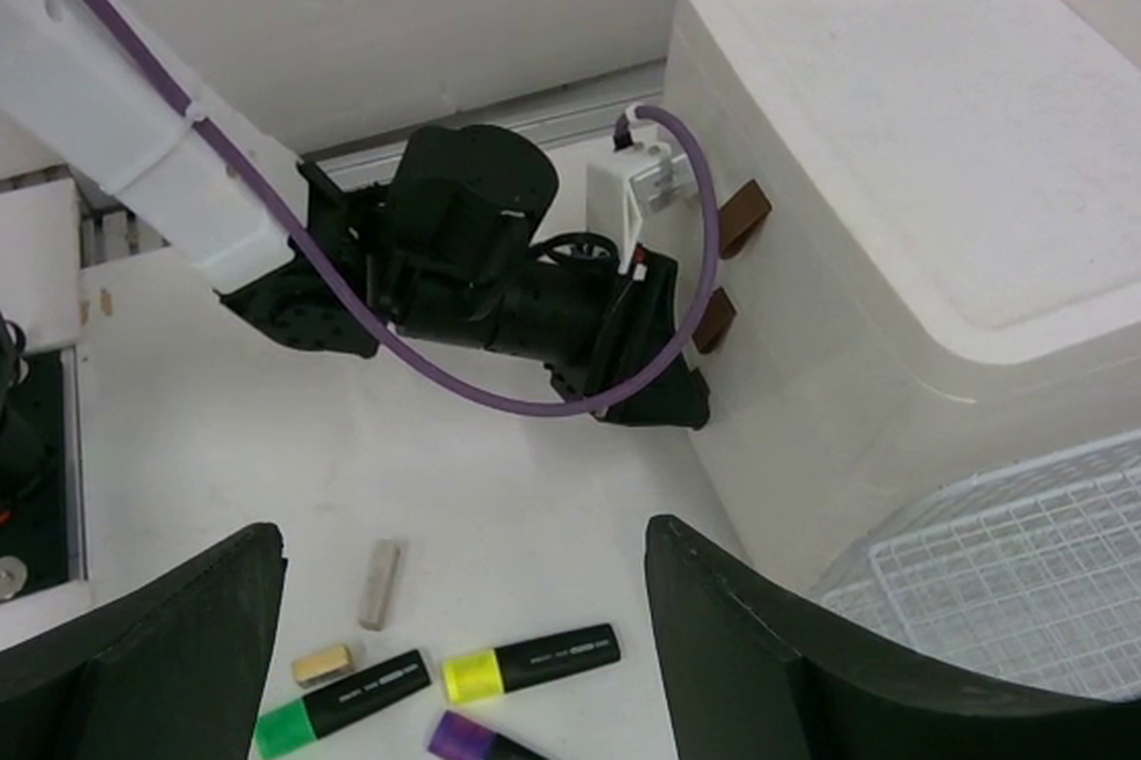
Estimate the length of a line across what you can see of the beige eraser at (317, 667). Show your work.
Real size ≈ 3.5 cm
Edges: (293, 675), (351, 656)
Apparent size = √((351 − 293)² + (675 − 656)²) = 61 px
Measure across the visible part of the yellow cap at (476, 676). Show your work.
Real size ≈ 3.2 cm
Edges: (445, 685), (498, 671)
Apparent size = √((498 − 445)² + (685 − 671)²) = 55 px
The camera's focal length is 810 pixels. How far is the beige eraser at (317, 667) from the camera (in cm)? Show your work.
Depth = focal length × real size ÷ apparent size = 810 × 3.5 ÷ 61 = 46.5 cm
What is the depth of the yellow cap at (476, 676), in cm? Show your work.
Depth = focal length × real size ÷ apparent size = 810 × 3.2 ÷ 55 = 47.1 cm
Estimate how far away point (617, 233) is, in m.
0.432
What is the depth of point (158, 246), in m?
0.696
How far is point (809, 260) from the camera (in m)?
0.346
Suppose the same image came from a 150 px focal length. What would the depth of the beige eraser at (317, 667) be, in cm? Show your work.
Depth = focal length × real size ÷ apparent size = 150 × 3.5 ÷ 61 = 8.6 cm
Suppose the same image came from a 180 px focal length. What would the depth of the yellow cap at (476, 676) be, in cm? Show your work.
Depth = focal length × real size ÷ apparent size = 180 × 3.2 ÷ 55 = 10.5 cm
